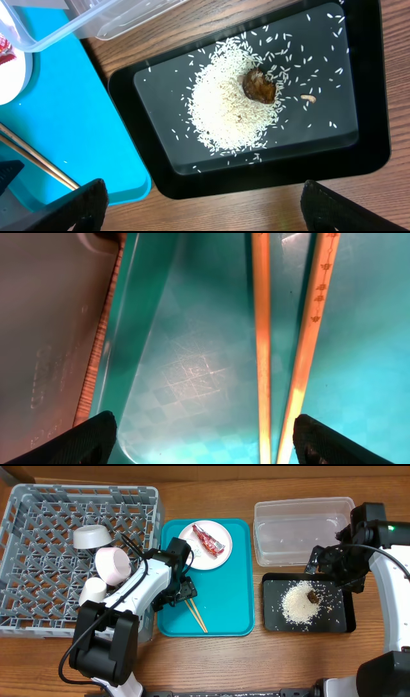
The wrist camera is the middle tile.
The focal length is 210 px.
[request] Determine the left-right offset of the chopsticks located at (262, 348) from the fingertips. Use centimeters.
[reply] right: 2.9 cm
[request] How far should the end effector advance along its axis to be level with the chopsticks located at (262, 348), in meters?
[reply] 0.023 m
